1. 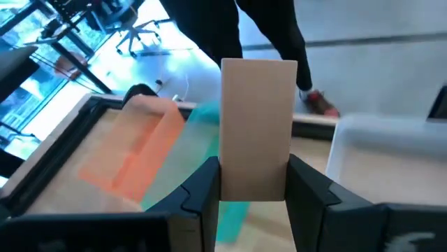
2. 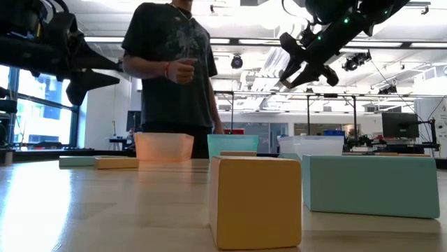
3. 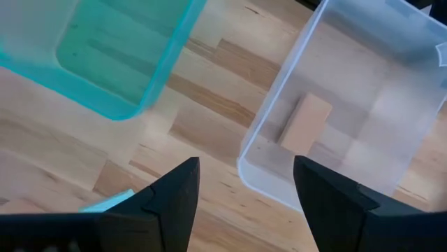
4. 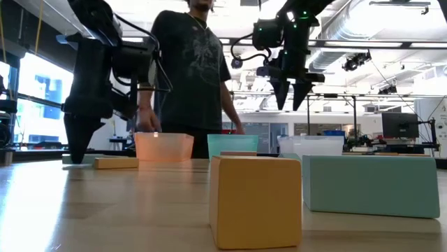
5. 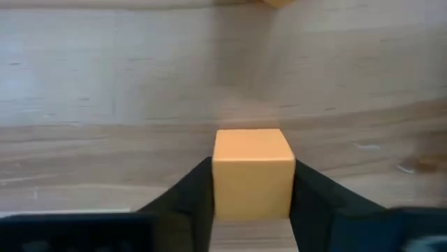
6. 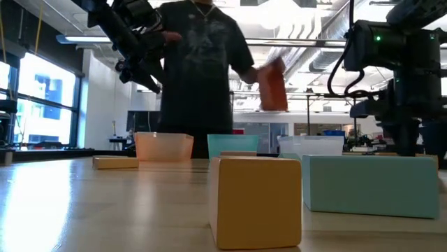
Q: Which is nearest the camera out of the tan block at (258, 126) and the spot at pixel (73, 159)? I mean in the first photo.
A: The tan block at (258, 126).
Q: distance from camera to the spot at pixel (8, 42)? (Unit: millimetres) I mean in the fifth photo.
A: About 103 mm.
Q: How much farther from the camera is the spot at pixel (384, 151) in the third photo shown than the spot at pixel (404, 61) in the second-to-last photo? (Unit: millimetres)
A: 162 mm.
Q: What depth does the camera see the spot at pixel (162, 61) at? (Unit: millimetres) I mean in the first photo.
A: About 2592 mm.
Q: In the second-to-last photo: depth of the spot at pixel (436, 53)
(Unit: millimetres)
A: About 95 mm.
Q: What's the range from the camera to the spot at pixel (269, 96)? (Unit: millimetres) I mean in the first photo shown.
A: About 94 mm.
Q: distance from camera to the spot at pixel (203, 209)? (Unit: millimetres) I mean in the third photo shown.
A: About 249 mm.
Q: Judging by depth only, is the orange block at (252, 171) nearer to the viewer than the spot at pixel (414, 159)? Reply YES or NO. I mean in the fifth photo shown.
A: YES.
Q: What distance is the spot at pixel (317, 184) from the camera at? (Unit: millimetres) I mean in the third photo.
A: About 83 mm.
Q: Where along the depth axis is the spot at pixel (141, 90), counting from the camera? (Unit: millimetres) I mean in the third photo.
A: About 235 mm.
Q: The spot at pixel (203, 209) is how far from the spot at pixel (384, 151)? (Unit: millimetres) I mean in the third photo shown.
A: About 217 mm.
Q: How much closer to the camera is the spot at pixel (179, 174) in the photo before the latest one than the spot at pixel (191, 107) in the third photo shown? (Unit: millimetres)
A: 118 mm.
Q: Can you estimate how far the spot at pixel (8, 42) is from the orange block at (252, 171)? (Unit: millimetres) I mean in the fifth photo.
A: About 124 mm.
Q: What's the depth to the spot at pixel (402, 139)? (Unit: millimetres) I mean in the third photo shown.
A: About 259 mm.
